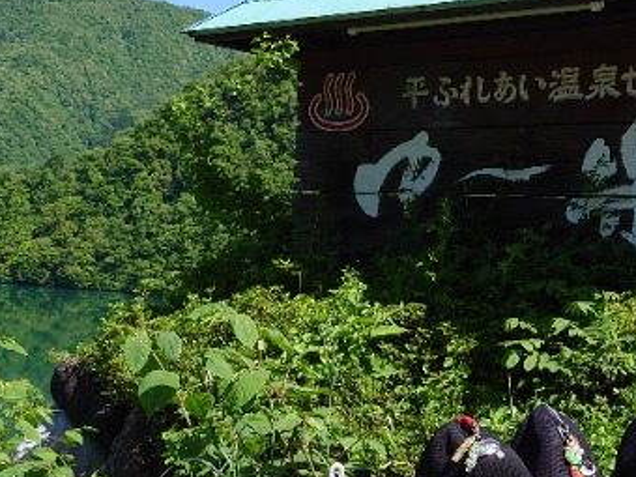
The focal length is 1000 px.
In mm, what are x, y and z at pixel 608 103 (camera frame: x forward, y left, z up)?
(7790, -2248, 1029)

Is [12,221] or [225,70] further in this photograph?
[12,221]

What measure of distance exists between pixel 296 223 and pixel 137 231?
14.2 m

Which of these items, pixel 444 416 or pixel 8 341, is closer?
pixel 8 341

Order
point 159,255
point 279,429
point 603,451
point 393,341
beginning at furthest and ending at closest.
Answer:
1. point 159,255
2. point 393,341
3. point 603,451
4. point 279,429

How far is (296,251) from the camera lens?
9.45 m

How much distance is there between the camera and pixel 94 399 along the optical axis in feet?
26.7

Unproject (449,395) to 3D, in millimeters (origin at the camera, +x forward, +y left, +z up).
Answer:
(6068, -816, -970)

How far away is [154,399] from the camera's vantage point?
3248mm

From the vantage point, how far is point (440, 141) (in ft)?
28.6

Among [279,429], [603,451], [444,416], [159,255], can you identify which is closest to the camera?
[279,429]

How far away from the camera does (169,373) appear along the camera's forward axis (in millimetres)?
3321

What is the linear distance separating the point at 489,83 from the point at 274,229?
265cm

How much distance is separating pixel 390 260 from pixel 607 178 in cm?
184

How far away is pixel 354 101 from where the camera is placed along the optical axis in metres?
9.30

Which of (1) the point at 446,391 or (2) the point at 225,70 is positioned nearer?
(1) the point at 446,391

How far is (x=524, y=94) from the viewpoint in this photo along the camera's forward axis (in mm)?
8226

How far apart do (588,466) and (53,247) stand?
64.4 ft

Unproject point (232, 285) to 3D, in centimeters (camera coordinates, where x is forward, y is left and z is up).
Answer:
(944, 80, -45)

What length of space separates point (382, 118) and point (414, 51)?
2.11 ft

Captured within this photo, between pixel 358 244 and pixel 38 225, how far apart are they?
16071 millimetres

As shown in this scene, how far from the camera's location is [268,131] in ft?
64.4

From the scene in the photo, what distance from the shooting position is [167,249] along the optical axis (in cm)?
2141
